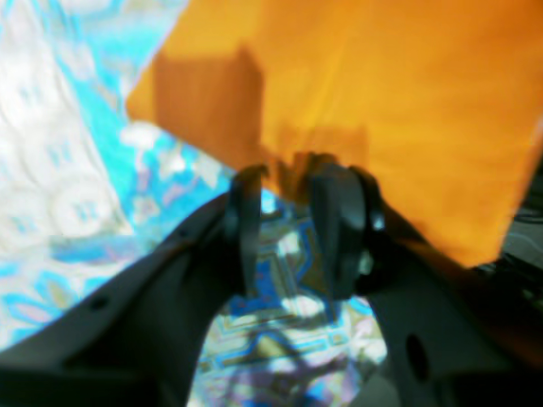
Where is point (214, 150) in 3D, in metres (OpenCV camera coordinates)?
(-0.026, -0.024, 0.145)

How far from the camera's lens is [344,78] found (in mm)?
137

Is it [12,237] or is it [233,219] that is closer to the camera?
[233,219]

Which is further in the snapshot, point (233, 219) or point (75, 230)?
point (75, 230)

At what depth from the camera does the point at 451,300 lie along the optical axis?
0.058 m

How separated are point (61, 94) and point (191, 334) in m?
0.125

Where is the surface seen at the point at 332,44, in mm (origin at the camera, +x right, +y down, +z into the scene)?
(27, -70, 133)

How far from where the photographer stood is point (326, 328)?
166 mm

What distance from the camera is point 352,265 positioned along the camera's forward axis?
84 millimetres

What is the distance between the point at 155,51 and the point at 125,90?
2.2 cm

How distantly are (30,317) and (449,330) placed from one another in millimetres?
193

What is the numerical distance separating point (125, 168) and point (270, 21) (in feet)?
0.304

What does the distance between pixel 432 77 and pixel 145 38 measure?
127 millimetres

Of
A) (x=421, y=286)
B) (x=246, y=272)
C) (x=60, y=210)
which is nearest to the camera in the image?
(x=421, y=286)

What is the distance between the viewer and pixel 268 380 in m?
0.174

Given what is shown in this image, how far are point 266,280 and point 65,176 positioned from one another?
0.350 ft

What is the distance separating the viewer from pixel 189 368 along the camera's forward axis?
0.269 feet

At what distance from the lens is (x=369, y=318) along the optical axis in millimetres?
165

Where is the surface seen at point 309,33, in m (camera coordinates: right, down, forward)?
(0.017, -0.074, 0.133)

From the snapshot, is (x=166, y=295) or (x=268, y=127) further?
(x=268, y=127)

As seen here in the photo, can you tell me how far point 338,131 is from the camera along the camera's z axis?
142 millimetres

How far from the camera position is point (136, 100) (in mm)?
142

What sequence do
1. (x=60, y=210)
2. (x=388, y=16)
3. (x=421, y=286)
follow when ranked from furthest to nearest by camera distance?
(x=60, y=210) → (x=388, y=16) → (x=421, y=286)
